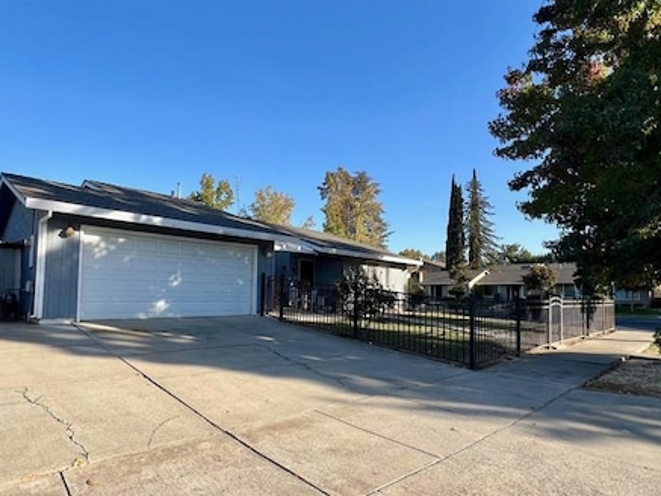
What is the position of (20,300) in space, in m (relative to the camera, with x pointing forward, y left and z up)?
(10.28, 7.59, -1.29)

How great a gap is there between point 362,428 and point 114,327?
681 centimetres

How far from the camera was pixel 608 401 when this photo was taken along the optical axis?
604 centimetres

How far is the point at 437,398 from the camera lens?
5.70m

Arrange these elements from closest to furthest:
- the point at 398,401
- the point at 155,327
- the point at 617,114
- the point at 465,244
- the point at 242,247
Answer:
the point at 398,401 < the point at 617,114 < the point at 155,327 < the point at 242,247 < the point at 465,244

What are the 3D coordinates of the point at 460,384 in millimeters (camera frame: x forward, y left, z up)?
(6555, -1900, -2039)

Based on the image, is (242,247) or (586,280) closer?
(586,280)

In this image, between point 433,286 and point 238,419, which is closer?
point 238,419

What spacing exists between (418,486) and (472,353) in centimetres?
501

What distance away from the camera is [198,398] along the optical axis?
478cm

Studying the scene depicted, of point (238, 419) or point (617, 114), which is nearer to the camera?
point (238, 419)

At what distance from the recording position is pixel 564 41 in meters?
10.8

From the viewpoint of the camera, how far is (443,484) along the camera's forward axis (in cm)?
324

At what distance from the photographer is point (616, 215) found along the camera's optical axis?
808cm

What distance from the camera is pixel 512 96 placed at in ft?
38.3

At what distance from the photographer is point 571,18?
959 cm

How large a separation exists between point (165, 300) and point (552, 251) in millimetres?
8989

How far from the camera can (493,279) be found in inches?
1657

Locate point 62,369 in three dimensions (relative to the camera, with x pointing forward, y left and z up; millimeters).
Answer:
(5353, 3421, -1561)

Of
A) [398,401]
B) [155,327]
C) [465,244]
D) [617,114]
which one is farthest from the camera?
[465,244]

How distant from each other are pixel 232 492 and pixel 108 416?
1.84 metres

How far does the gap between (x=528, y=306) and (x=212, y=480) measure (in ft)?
32.3

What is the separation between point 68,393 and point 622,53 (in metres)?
11.4
